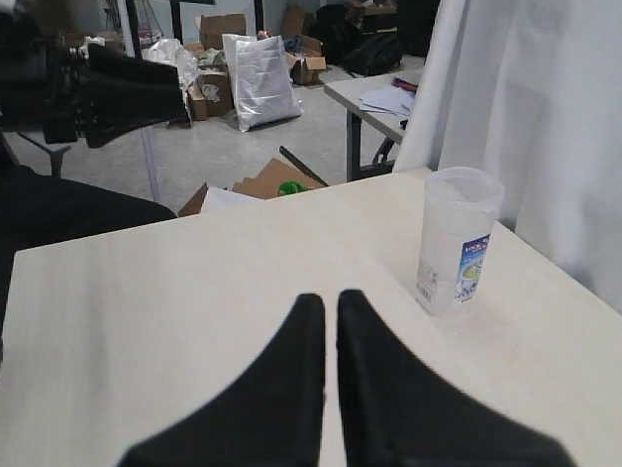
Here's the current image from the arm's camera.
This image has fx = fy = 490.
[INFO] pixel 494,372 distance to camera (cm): 55
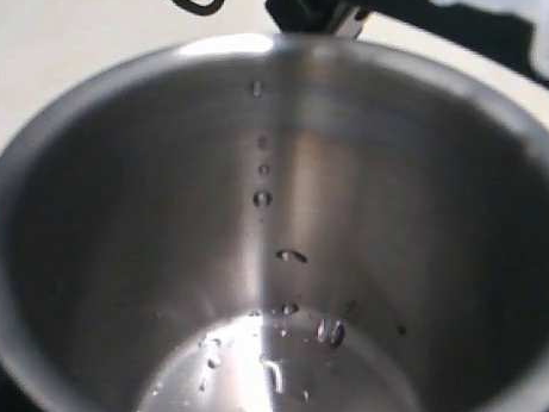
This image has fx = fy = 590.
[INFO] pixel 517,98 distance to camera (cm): 37
